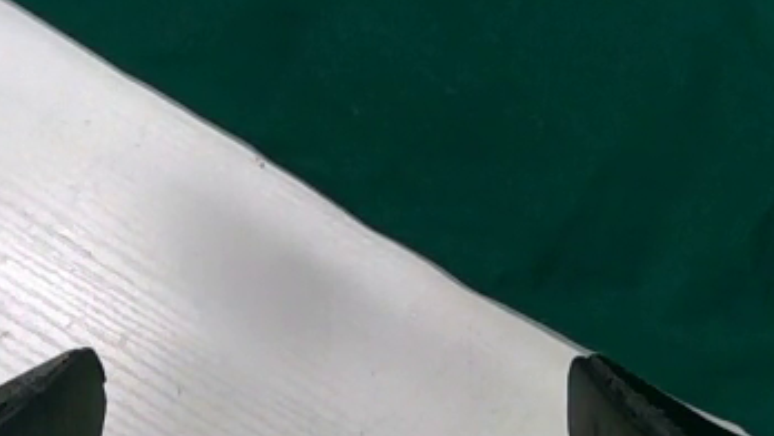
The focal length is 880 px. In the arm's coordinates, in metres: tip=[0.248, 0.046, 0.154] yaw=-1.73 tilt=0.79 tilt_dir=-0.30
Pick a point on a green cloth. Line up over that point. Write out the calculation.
Green cloth: pixel (679, 27)
Spot straight below the gripper: (297, 276)
Offset right in the picture: about 0.121 m
Offset up in the picture: about 0.081 m
Picture right, in the arm's axes = (cos(yaw), sin(yaw)) = (cos(-1.73), sin(-1.73)) = (-0.159, -0.987)
Picture up, in the arm's axes = (-sin(yaw), cos(yaw)) = (0.987, -0.159)
Move = offset right * picture right + offset up * picture up = 0.121 * (-0.159, -0.987) + 0.081 * (0.987, -0.159) = (0.061, -0.132) m
Goal = tip + move = (0.248, 0.046) + (0.061, -0.132) = (0.309, -0.086) m
Distance to move = sqrt(0.061^2 + (-0.132)^2) = 0.145 m
Lined up already (within 0.02 m)? 0.145 >= 0.02, so no
